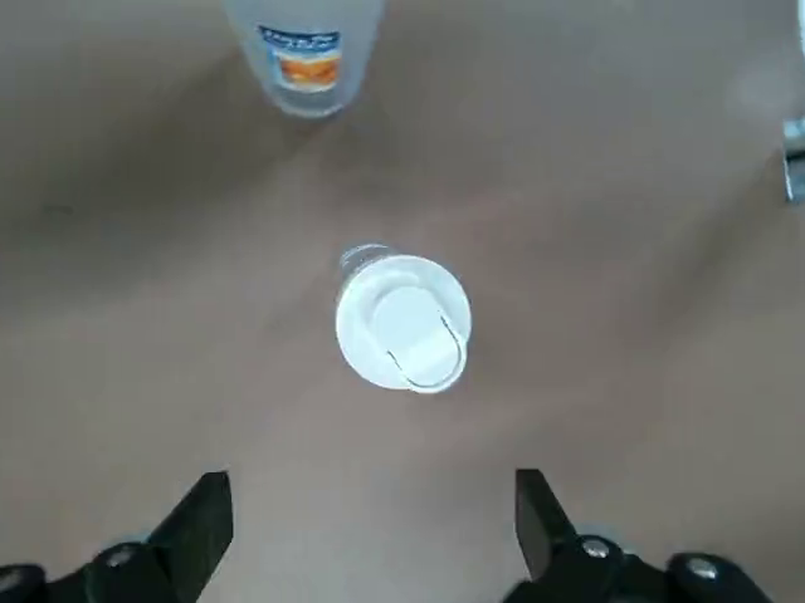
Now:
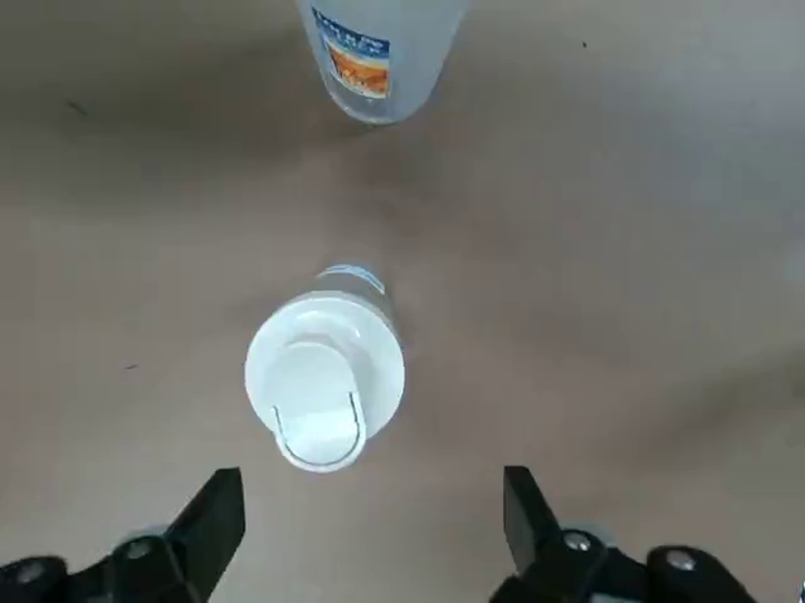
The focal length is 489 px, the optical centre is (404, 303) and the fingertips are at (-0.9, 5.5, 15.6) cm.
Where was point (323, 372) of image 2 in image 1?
[415, 307]
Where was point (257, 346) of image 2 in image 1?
[343, 320]
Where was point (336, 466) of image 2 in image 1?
[447, 383]
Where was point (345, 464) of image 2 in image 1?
[454, 379]
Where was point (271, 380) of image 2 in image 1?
[377, 332]
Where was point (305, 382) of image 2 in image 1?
[404, 321]
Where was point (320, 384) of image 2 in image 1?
[416, 318]
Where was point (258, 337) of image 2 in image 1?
[340, 313]
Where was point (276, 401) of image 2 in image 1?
[387, 347]
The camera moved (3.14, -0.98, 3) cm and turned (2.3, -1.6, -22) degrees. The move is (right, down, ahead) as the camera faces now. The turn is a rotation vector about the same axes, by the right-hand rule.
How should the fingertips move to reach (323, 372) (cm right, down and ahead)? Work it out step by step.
Match in image 1: (415, 307)
Lens distortion: small
Corrected for the turn = (415, 307) rotated by (-2.3, 1.6, 22) degrees = (422, 333)
Disparity in x = 422 - 323 = 99 px
Pixels from centre = 422 - 404 = 18 px
Depth = (focal length · move right - pixels from centre · move ahead) / disparity = (489 · 3.14 - 18 · 3) / 99 = (1535.46 - 54) / 99 = 1481.46 / 99 = 15.0 cm
Right of the camera = (x - centre x) · depth / focal length = (323 - 404) · 15.0 / 489 = -2.5 cm
Down from the camera = (y - centre y) · depth / focal length = (372 - 303) · 15.0 / 489 = 2.1 cm
Offset = (right, down, depth) - fingertips = (-2.5, 2.1, 15.0) - (-0.9, 5.5, 15.6) = (-1.6, -3.4, -0.6) cm
Between the fingers? no
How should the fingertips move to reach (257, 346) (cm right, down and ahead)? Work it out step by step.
Match in image 1: (343, 320)
Lens distortion: small
Corrected for the turn = (343, 320) rotated by (-2.3, 1.6, 22) degrees = (351, 318)
Disparity in x = 351 - 257 = 94 px
Pixels from centre = 351 - 404 = -53 px
Depth = (focal length · move right - pixels from centre · move ahead) / disparity = (489 · 3.14 - (-53) · 3) / 94 = (1535.46 - (-159)) / 94 = 1694.46 / 94 = 18.0 cm
Right of the camera = (x - centre x) · depth / focal length = (257 - 404) · 18.0 / 489 = -5.4 cm
Down from the camera = (y - centre y) · depth / focal length = (346 - 303) · 18.0 / 489 = 1.6 cm
Offset = (right, down, depth) - fingertips = (-5.4, 1.6, 18.0) - (-0.9, 5.5, 15.6) = (-4.5, -3.9, 2.4) cm
Between the fingers? no
